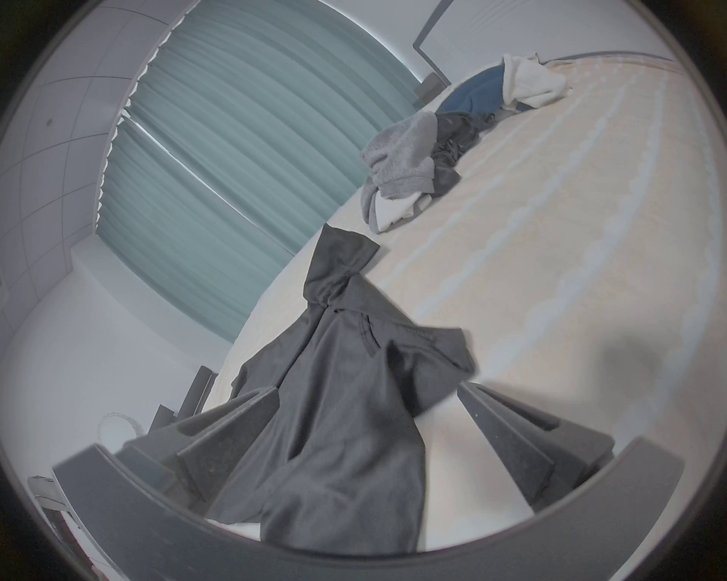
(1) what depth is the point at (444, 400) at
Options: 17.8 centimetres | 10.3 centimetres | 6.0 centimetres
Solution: 10.3 centimetres
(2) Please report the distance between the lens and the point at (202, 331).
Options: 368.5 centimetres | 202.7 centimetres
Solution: 202.7 centimetres
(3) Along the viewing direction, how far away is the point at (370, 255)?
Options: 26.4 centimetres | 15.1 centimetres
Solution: 26.4 centimetres
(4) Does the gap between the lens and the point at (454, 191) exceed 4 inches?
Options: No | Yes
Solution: Yes
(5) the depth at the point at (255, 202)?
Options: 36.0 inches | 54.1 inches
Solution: 54.1 inches
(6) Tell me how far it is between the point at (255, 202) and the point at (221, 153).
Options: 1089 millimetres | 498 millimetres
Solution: 498 millimetres
